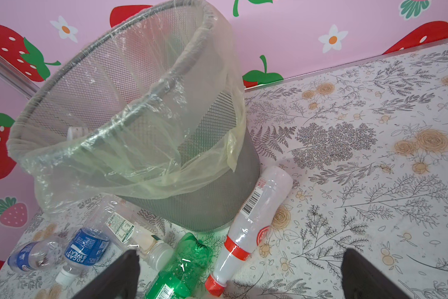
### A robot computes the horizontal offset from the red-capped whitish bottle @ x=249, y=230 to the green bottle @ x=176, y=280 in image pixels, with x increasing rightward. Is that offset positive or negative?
negative

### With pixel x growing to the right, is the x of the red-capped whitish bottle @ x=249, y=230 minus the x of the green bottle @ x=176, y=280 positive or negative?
positive

